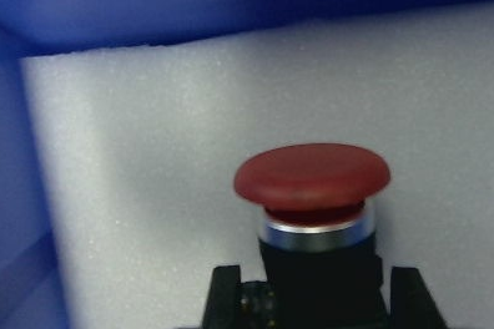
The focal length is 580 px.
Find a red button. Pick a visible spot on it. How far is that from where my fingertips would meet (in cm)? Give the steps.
Where the fingertips would meet: pixel (323, 298), depth ≈ 16.0 cm
Red button: pixel (302, 177), depth ≈ 15.8 cm
Forward = object depth − fingertip depth = 15.8 − 16.0 = -0.2 cm
Right of the fingertips ≈ -0.6 cm
Down from the fingertips ≈ -3.4 cm
Total distance = √(forward² + right² + down²) = √((-0.2)² + (-0.6)² + (-3.4)²) = 3.5 cm
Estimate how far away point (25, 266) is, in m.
0.182
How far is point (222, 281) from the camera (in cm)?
14.7
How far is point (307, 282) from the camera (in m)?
0.148
